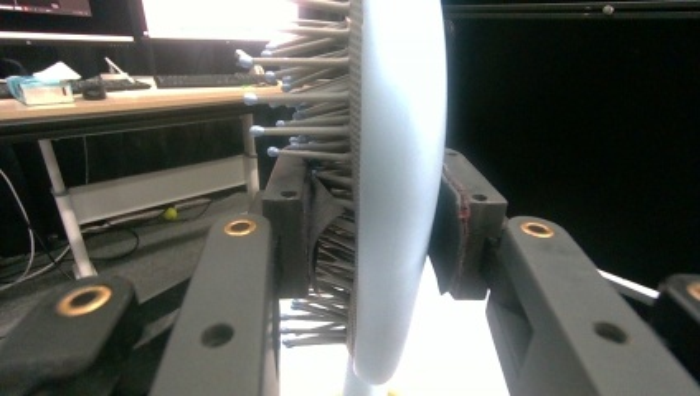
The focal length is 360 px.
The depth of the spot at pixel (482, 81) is 111.1 cm.
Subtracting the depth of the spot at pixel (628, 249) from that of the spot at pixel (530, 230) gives -86.6 cm.
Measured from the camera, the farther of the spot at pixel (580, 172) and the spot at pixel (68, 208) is the spot at pixel (68, 208).
